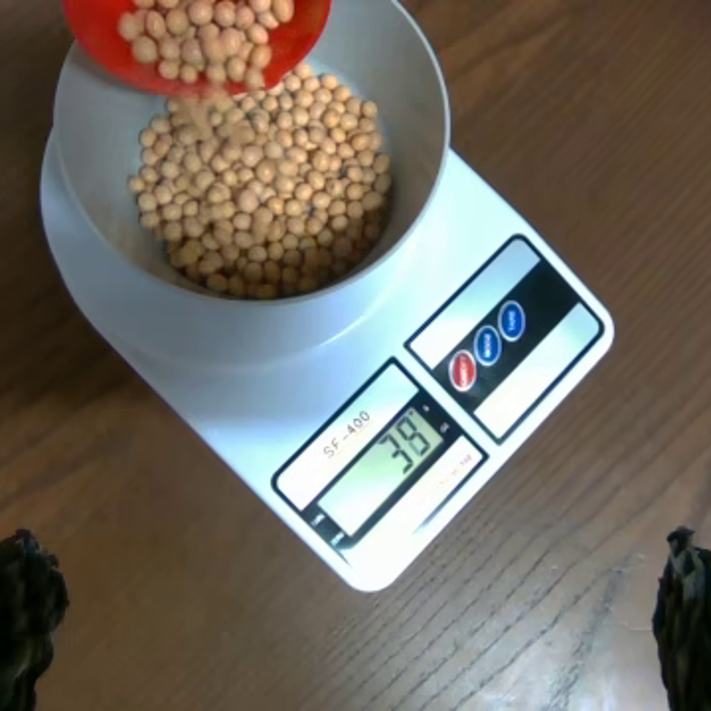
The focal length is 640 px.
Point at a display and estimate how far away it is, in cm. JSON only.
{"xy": [409, 441], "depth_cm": 24.9}
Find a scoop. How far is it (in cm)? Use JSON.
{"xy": [119, 60], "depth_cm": 17.5}
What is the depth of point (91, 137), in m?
0.201
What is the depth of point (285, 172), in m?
0.225
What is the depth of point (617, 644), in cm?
25.9
